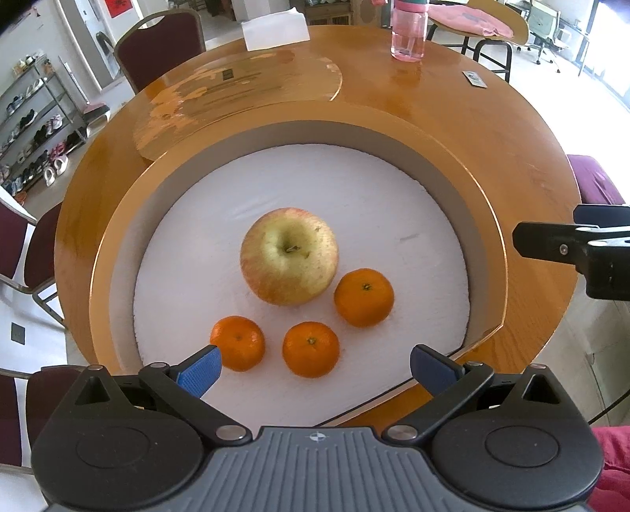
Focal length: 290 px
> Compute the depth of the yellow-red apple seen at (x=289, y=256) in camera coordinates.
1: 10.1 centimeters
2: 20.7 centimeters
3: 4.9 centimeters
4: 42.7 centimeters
2
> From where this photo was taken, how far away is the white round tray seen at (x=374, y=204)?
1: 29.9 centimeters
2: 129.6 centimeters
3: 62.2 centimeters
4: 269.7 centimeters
1
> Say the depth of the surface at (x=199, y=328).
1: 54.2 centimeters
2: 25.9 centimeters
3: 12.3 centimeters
2
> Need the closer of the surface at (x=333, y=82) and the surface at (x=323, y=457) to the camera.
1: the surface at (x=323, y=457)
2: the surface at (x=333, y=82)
1
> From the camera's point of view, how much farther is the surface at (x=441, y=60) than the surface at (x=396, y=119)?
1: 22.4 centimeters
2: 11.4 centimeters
1
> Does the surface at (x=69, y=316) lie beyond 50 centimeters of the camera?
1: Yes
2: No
2
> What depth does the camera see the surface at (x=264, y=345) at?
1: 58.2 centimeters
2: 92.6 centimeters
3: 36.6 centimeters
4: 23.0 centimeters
4
